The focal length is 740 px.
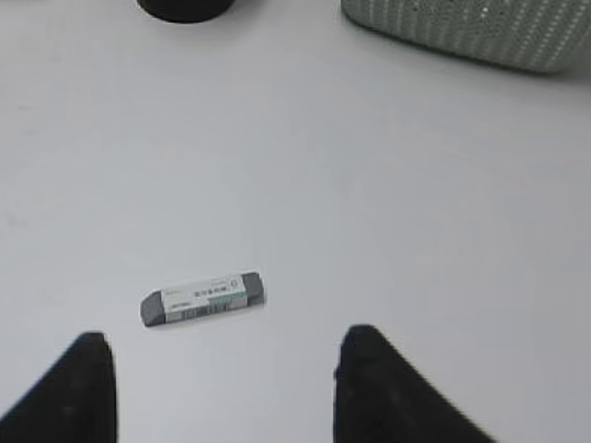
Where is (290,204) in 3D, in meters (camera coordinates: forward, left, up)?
(0.429, 0.003, 0.010)

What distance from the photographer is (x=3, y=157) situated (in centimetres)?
43.3

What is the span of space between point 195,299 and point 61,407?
0.286 metres

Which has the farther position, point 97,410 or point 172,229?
point 172,229

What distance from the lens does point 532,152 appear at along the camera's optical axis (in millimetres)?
469

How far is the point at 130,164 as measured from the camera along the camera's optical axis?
0.438 meters

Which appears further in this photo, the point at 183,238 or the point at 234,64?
the point at 234,64

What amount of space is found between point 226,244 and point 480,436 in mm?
324

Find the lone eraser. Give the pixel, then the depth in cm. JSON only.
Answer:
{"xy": [202, 299], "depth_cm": 37.5}

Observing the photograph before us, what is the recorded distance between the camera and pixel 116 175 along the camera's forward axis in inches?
17.02

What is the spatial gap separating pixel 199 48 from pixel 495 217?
0.737 feet

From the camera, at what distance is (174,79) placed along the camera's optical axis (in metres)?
0.486

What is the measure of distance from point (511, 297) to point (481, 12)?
18.9 centimetres

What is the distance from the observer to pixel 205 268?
39.7 centimetres

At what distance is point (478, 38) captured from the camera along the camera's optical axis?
49.7 cm

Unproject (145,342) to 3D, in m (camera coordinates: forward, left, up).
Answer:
(0.368, 0.076, -0.061)

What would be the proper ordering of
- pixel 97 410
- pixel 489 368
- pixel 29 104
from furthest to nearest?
1. pixel 29 104
2. pixel 489 368
3. pixel 97 410

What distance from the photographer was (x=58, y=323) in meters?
0.371
